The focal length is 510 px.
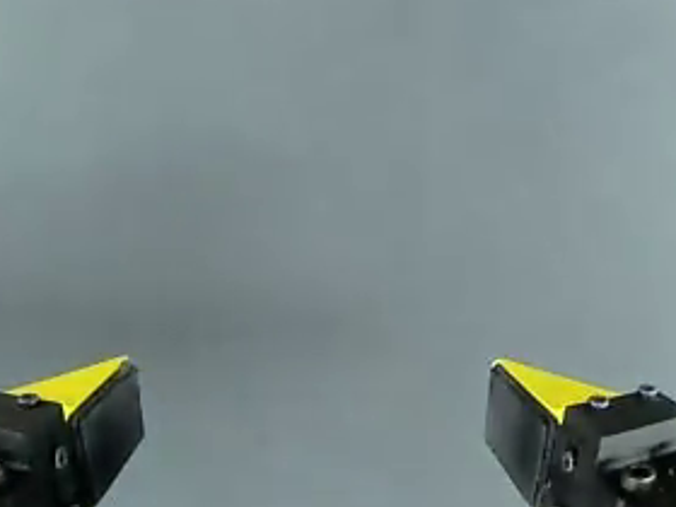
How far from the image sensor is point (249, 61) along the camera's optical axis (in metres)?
0.264

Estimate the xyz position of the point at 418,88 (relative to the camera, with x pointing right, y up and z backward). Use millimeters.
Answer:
(46, 91, -273)

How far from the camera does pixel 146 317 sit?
25.6 cm

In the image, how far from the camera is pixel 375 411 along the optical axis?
0.266 metres

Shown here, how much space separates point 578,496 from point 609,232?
24.8cm

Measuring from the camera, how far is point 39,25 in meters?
0.252

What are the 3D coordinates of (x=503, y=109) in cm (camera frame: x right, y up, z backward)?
(9.7, 8.1, -27.7)

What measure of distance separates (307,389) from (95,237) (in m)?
0.139

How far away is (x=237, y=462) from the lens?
258 mm

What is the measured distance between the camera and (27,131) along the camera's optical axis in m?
0.251

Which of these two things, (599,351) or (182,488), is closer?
(182,488)

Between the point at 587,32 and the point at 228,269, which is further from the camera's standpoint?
the point at 587,32

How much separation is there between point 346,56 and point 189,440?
228 mm

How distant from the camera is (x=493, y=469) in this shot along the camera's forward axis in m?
0.271

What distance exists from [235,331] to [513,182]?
172mm

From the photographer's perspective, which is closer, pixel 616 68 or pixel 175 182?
pixel 175 182

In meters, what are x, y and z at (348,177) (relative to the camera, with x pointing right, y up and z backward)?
(0.006, 0.040, -0.268)

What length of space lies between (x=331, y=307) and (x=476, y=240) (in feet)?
0.284

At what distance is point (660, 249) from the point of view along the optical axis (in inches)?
11.22

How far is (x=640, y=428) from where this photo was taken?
0.231ft

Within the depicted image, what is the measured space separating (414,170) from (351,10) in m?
0.100
